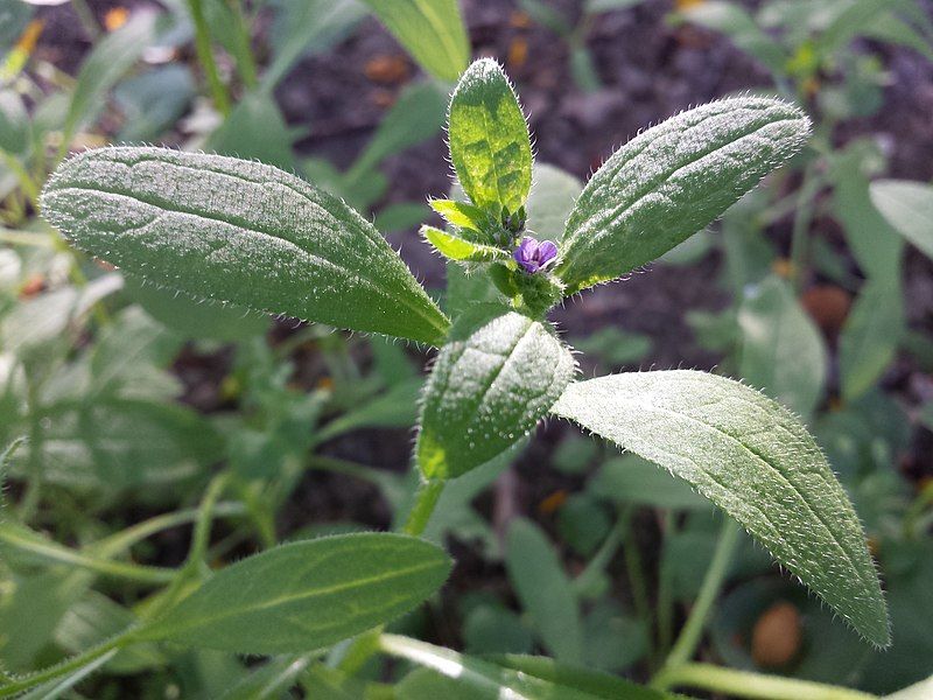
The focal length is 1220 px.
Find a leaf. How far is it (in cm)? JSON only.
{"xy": [238, 239], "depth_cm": 12.3}
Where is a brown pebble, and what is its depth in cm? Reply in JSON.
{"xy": [777, 636], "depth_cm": 18.4}
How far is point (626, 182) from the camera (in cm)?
12.8
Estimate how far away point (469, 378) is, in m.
0.12
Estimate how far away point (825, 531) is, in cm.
12.1
